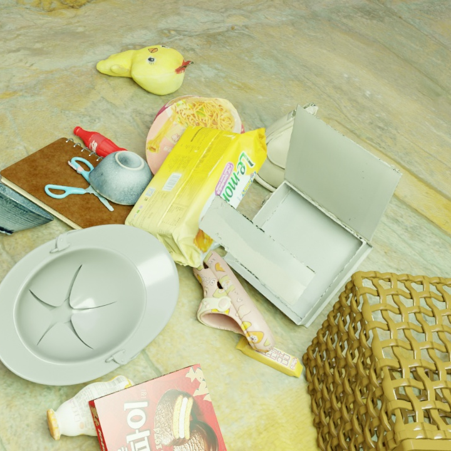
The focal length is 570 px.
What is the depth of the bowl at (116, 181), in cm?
95.4
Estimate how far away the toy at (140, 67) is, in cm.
121.5
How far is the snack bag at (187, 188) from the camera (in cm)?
89.3
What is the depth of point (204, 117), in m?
0.988
